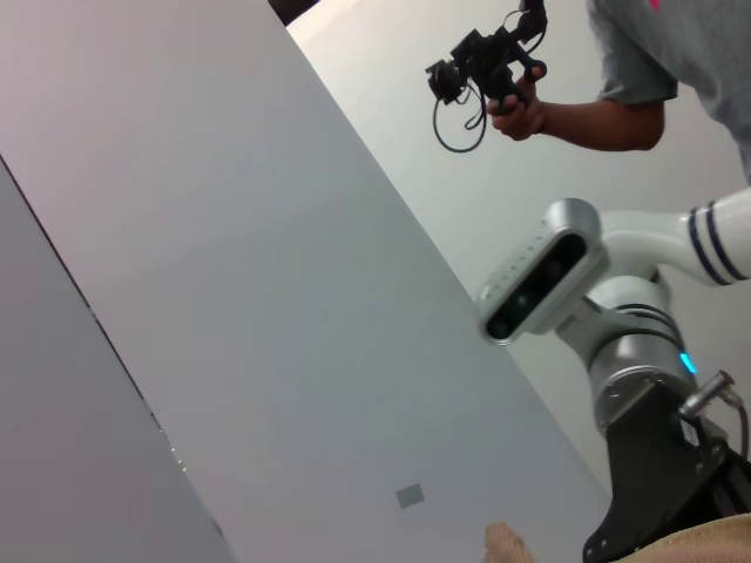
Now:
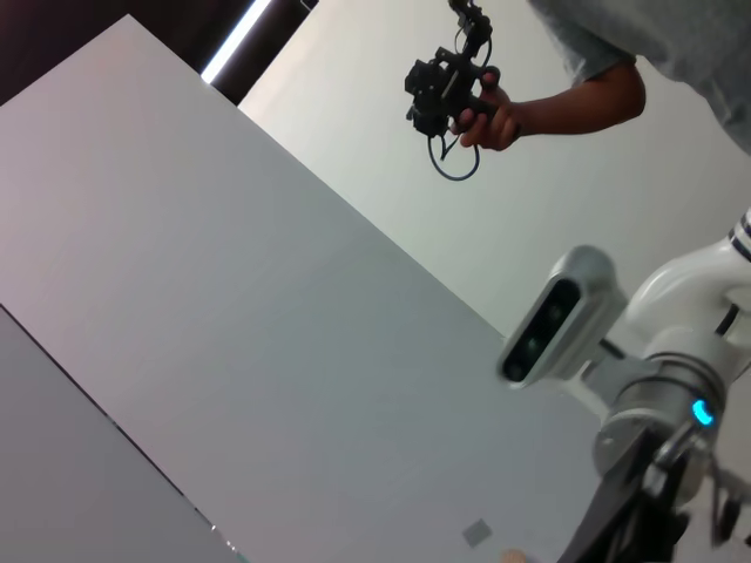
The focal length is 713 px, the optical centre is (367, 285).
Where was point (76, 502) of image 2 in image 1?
[29, 366]
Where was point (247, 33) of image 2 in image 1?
out of view
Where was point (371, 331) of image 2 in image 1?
[359, 279]
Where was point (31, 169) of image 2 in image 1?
[63, 29]
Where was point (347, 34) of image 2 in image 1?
out of view
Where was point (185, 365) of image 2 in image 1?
[169, 263]
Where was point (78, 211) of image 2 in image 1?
[100, 83]
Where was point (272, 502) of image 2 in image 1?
[221, 417]
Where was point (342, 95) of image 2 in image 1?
[383, 51]
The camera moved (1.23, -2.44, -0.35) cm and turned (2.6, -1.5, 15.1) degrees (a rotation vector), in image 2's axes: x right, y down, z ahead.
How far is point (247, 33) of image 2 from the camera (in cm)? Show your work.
Match in image 1: out of view, so can't triangulate
Depth by eye ≈ 370.8 cm
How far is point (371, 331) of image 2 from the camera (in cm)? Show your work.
Match in image 1: (359, 279)
Lens distortion: small
With the camera's turn undone = (359, 279) rotated by (-2.6, 1.5, -15.1) degrees = (380, 311)
Shift in y = 311 − 331 = -20 px
Pixels from centre = 311 − 285 = 26 px
Depth = (focal length × move down − pixels from centre × move ahead) / shift = (713 × (-2.44) − 26 × (-0.35)) / (-20) = (-1739.72 − (-9.1)) / (-20) = -1730.62 / (-20) = 86.5 cm
